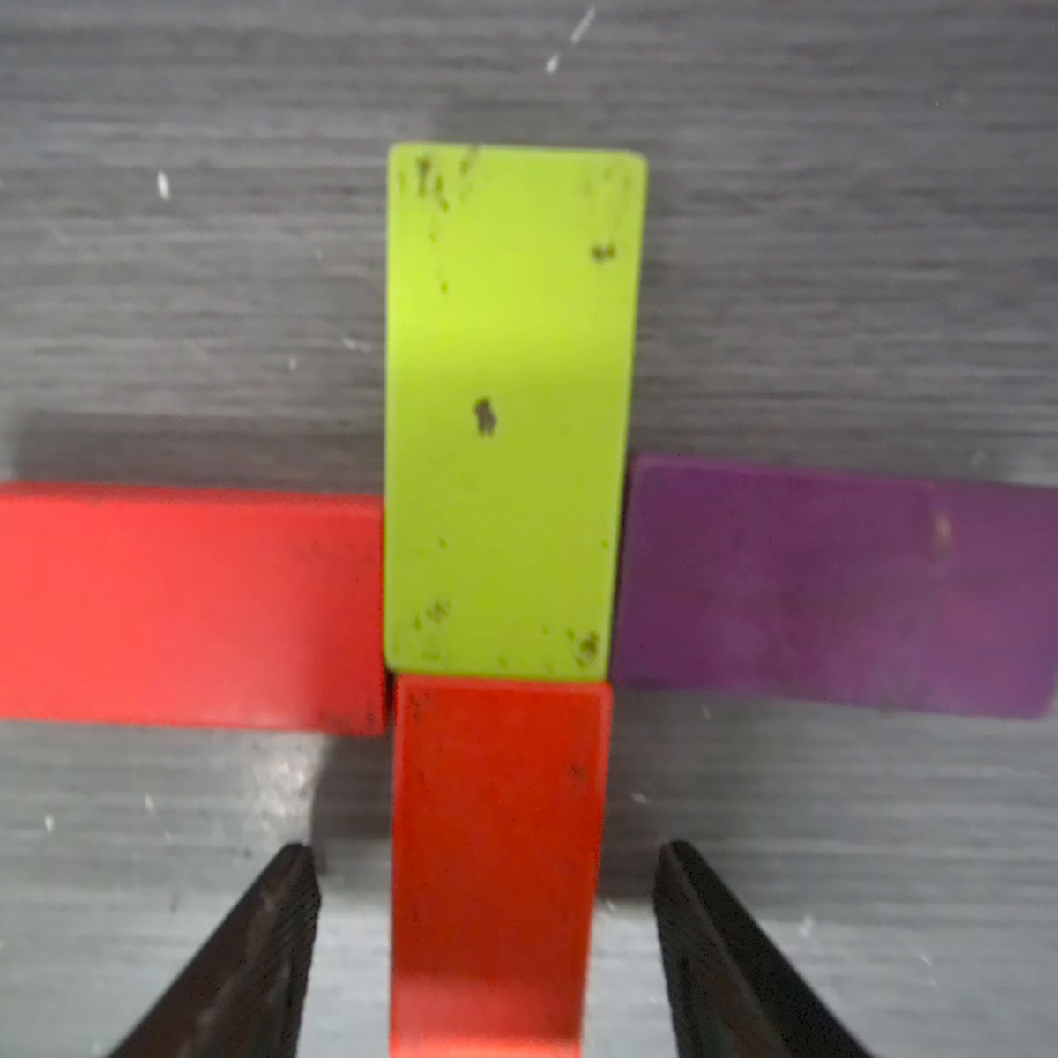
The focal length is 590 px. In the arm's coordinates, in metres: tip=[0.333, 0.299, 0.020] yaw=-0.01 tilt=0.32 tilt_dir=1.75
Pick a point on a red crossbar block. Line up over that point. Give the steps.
Red crossbar block: at (157, 610)
Going straight down, the gripper lands at: (499, 871)
Error right in the picture ≈ -0.043 m
Error up in the picture ≈ 0.043 m
Picture right, in the arm's axes = (cos(yaw), sin(yaw)) = (cos(-0.01), sin(-0.01)) = (1.000, -0.010)
Picture up, in the arm's axes = (-sin(yaw), cos(yaw)) = (0.010, 1.000)
Move = error right × picture right + error up × picture up = -0.043 × (1.000, -0.010) + 0.043 × (0.010, 1.000) = (-0.043, 0.043) m
Target = tip + move = (0.333, 0.299) + (-0.043, 0.043) = (0.290, 0.342) m
Length of the move = √((-0.043)² + 0.043²) = 0.061 m
Already lined up (within 0.02 m)? 0.061 ≥ 0.02, so no
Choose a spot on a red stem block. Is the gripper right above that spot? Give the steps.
Red stem block: at (501, 761)
Going straight down, the gripper lands at: (499, 871)
Error right in the picture ≈ 0.001 m
Error up in the picture ≈ 0.025 m
Picture right, in the arm's axes = (cos(yaw), sin(yaw)) = (cos(-0.01), sin(-0.01)) = (1.000, -0.010)
Picture up, in the arm's axes = (-sin(yaw), cos(yaw)) = (0.010, 1.000)
Move = error right × picture right + error up × picture up = 0.001 × (1.000, -0.010) + 0.025 × (0.010, 1.000) = (0.001, 0.025) m
Target = tip + move = (0.333, 0.299) + (0.001, 0.025) = (0.334, 0.324) m
Length of the move = √(0.001² + 0.025²) = 0.025 m
Lined up (within 0.02 m)? 0.025 ≥ 0.02, so no
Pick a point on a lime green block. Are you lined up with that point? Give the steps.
Lime green block: at (510, 404)
Going straight down, the gripper lands at: (499, 871)
Error right in the picture ≈ 0.002 m
Error up in the picture ≈ 0.068 m
Picture right, in the arm's axes = (cos(yaw), sin(yaw)) = (cos(-0.01), sin(-0.01)) = (1.000, -0.010)
Picture up, in the arm's axes = (-sin(yaw), cos(yaw)) = (0.010, 1.000)
Move = error right × picture right + error up × picture up = 0.002 × (1.000, -0.010) + 0.068 × (0.010, 1.000) = (0.003, 0.068) m
Target = tip + move = (0.333, 0.299) + (0.003, 0.068) = (0.336, 0.367) m
Length of the move = √(0.003² + 0.068²) = 0.068 m
Lined up (within 0.02 m)? 0.068 ≥ 0.02, so no
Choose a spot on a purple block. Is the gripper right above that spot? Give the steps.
Purple block: at (847, 587)
Going straight down, the gripper lands at: (499, 871)
Error right in the picture ≈ 0.045 m
Error up in the picture ≈ 0.047 m
Picture right, in the arm's axes = (cos(yaw), sin(yaw)) = (cos(-0.01), sin(-0.01)) = (1.000, -0.010)
Picture up, in the arm's axes = (-sin(yaw), cos(yaw)) = (0.010, 1.000)
Move = error right × picture right + error up × picture up = 0.045 × (1.000, -0.010) + 0.047 × (0.010, 1.000) = (0.045, 0.047) m
Target = tip + move = (0.333, 0.299) + (0.045, 0.047) = (0.378, 0.346) m
Length of the move = √(0.045² + 0.047²) = 0.065 m
Lined up (within 0.02 m)? 0.065 ≥ 0.02, so no
